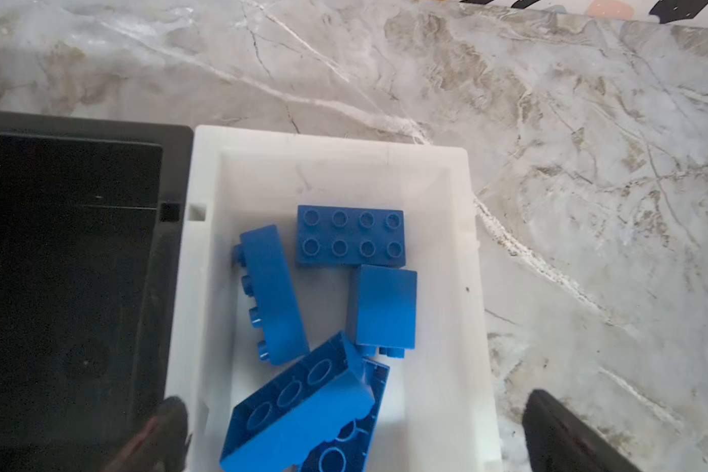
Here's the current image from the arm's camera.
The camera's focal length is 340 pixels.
Prompt: Ignoring the half of the frame that the part of the black bin at (27, 211) is missing from, which half remains to look at, left or right?
Response: Left

Prompt: If you had to nudge the blue cube lego at (267, 283) into the gripper's reach, which direction, right or left, in the camera frame would you nudge it?
Response: Right

